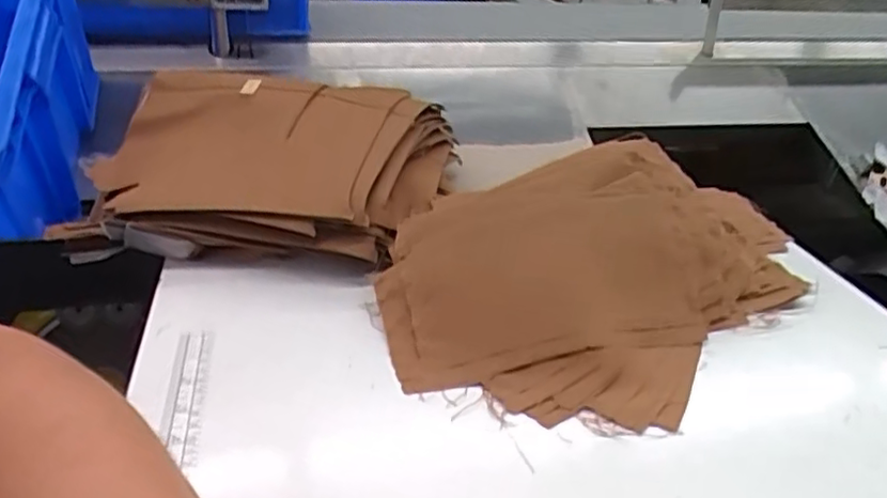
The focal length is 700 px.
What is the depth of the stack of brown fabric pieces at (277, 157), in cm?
62.2
